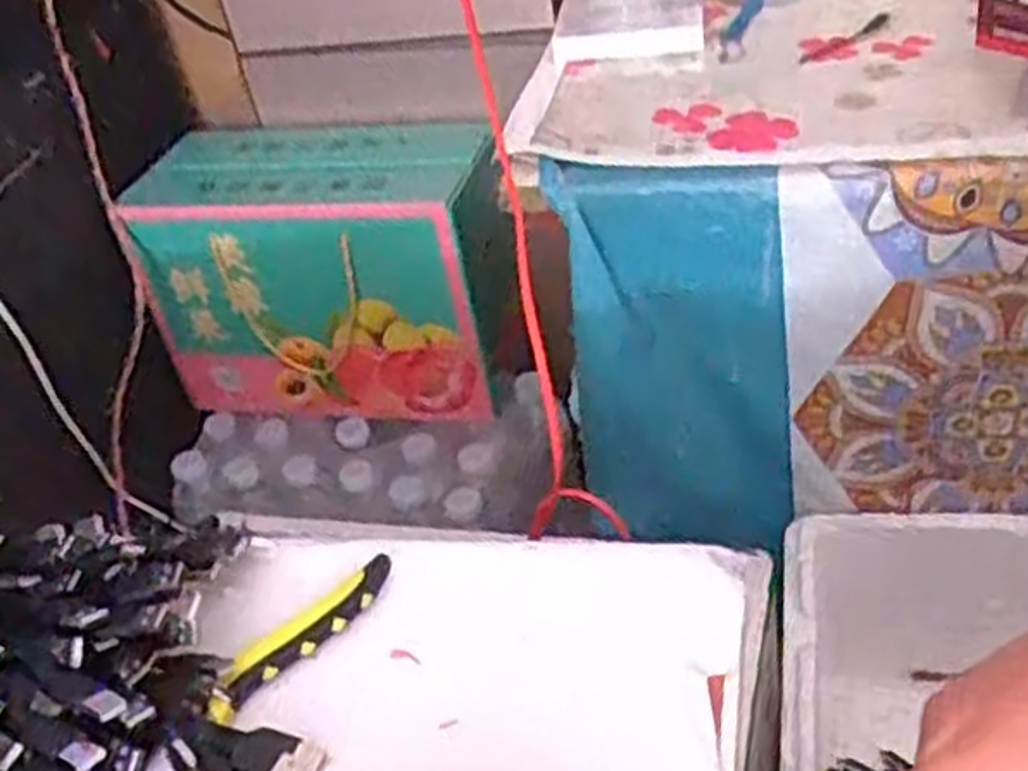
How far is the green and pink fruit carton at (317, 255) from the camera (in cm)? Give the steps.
Opposite edges: (143, 272), (516, 272)
Actual size ≈ 36.0 cm
Apparent size = 516 − 143 = 373 px
Focal length ≈ 1140 px
Distance from the camera = focal length × actual size ÷ apparent size = 1140 × 36.0 ÷ 373 = 110.0 cm
